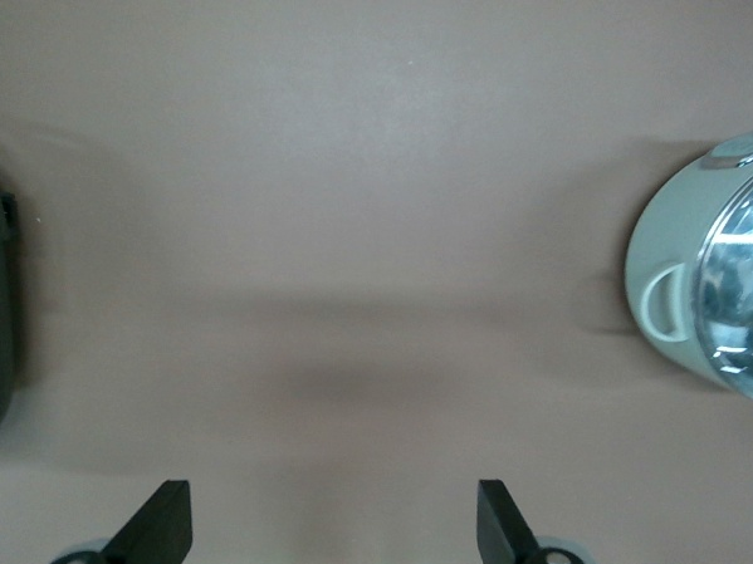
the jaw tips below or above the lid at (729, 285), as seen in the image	Below.
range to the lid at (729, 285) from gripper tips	416 mm.
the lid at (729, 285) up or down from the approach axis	Up.
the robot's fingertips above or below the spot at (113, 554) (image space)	Above.
